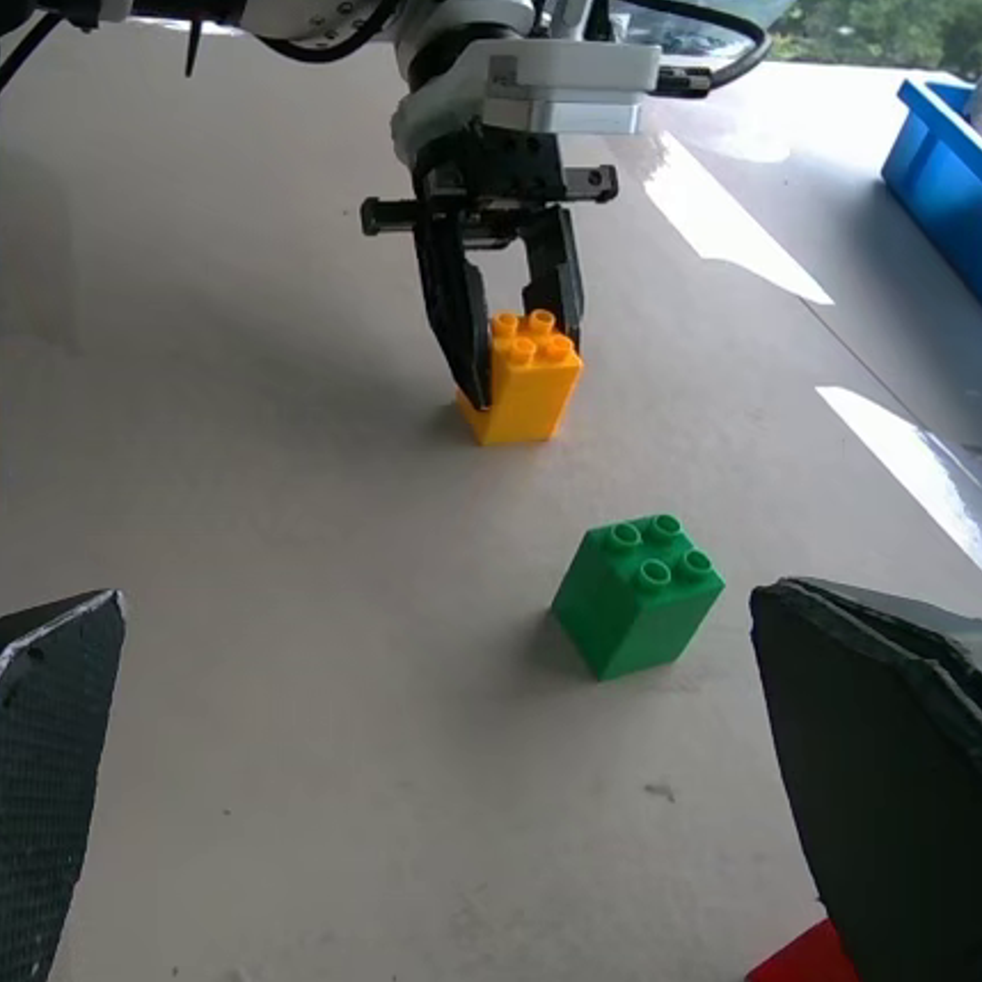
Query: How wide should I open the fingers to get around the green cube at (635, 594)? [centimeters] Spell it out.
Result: Five centimetres.
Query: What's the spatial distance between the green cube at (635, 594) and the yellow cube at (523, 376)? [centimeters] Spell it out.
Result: Ten centimetres.
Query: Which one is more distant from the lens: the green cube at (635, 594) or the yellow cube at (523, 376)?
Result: The yellow cube.
